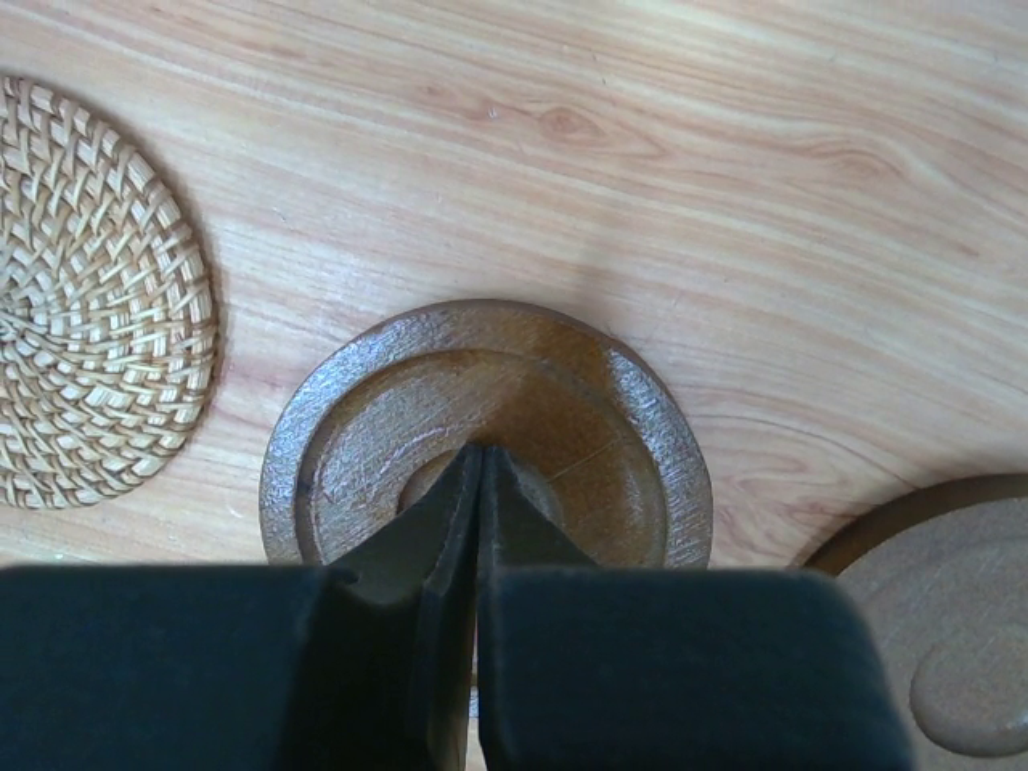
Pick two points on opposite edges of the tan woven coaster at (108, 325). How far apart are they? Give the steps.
Real size ≈ 9.1 cm
Edges: (108, 126), (108, 497)
Apparent size = 497 − 126 = 371 px
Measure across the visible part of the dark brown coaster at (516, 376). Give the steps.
Real size ≈ 9.8 cm
Edges: (276, 429), (692, 434)
Apparent size = √((692 − 276)² + (434 − 429)²) = 416 px
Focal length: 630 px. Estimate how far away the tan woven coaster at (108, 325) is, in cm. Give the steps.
Depth = focal length × real size / apparent size = 630 × 9.1 / 371 = 15.5 cm
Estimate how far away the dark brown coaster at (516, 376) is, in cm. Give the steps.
Depth = focal length × real size / apparent size = 630 × 9.8 / 416 = 14.8 cm
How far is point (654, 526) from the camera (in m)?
0.148
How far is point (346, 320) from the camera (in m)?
0.149
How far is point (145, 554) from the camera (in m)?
0.171
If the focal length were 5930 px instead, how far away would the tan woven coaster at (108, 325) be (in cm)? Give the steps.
Depth = focal length × real size / apparent size = 5930 × 9.1 / 371 = 145.5 cm
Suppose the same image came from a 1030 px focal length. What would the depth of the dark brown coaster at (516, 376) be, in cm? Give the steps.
Depth = focal length × real size / apparent size = 1030 × 9.8 / 416 = 24.3 cm
